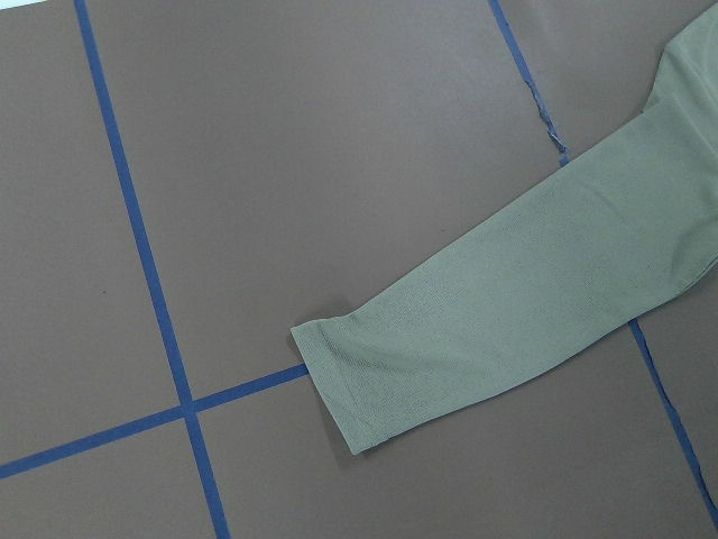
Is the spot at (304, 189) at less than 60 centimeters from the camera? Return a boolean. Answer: True
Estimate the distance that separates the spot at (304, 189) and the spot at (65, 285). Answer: They're about 215 millimeters apart.
